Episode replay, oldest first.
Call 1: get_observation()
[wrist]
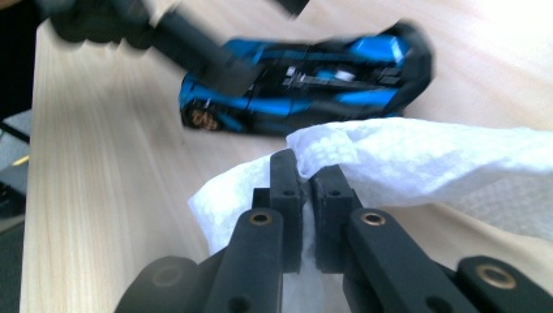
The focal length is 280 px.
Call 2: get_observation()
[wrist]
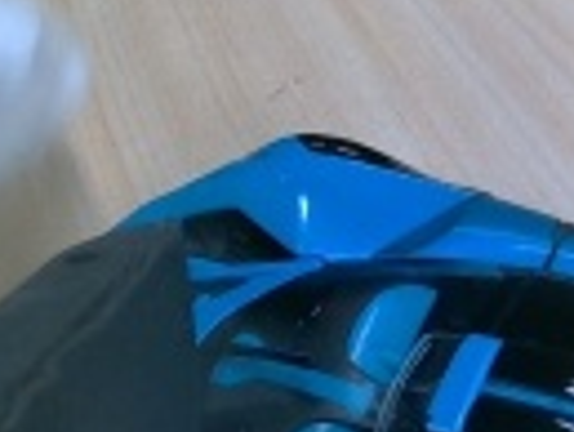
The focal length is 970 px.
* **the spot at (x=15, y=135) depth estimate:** 177 mm
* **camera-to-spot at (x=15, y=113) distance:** 181 mm
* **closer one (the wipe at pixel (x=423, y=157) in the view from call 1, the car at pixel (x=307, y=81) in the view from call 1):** the wipe
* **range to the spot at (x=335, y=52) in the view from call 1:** 155 mm
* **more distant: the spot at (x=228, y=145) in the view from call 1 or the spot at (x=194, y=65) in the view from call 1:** the spot at (x=228, y=145) in the view from call 1
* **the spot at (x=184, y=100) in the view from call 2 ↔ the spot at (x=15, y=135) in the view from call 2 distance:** 28 mm
